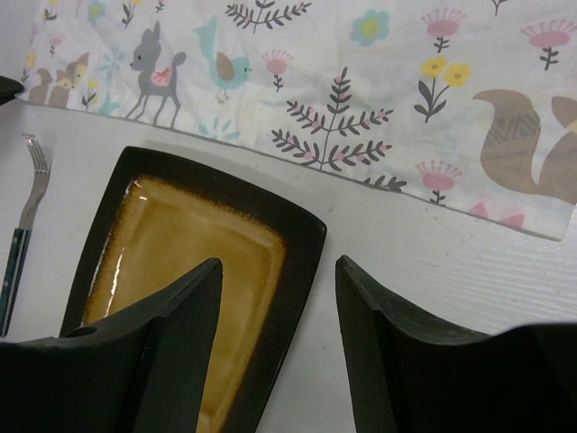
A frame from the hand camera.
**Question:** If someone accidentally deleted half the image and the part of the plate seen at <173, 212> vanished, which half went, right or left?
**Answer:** left

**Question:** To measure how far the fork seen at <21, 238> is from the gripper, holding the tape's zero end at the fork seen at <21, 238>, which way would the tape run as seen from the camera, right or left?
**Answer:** right

